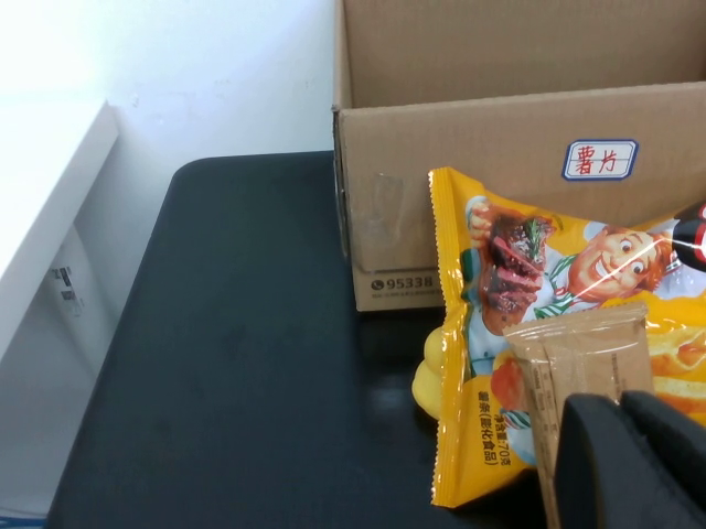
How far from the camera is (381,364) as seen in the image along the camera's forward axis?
0.415m

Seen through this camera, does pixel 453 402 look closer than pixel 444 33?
Yes

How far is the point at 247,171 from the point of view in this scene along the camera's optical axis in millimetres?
604

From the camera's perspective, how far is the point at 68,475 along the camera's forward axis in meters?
0.370

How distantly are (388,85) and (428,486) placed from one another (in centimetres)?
34.6

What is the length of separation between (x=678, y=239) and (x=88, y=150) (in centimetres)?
44.1

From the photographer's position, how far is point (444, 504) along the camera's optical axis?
1.113ft

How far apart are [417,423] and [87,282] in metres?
0.354

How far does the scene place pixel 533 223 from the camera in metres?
0.343

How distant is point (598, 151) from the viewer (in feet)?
1.193

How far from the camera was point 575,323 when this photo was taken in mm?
286

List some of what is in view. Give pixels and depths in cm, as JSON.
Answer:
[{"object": "black table", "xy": [242, 365], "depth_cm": 42.3}, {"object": "brown bar", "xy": [579, 354], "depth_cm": 27.8}]

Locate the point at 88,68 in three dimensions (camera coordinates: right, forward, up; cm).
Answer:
(-21.9, 56.5, 17.3)

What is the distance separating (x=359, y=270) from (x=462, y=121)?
12.0 centimetres

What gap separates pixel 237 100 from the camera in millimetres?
586

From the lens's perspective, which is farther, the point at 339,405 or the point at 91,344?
the point at 91,344

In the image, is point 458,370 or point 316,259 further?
point 316,259

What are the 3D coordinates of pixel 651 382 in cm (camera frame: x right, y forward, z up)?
(12.7, 28.2, -4.6)
